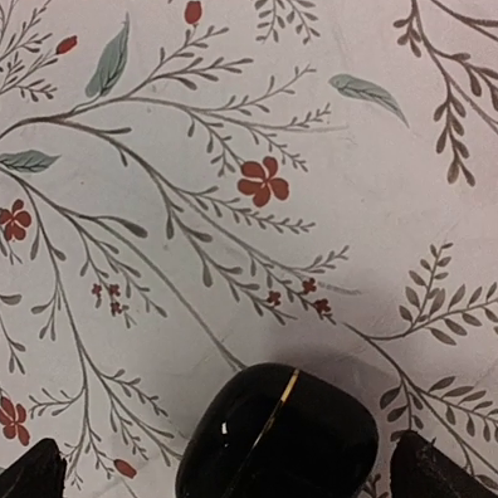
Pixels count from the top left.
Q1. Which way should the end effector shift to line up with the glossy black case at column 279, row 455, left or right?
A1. Right

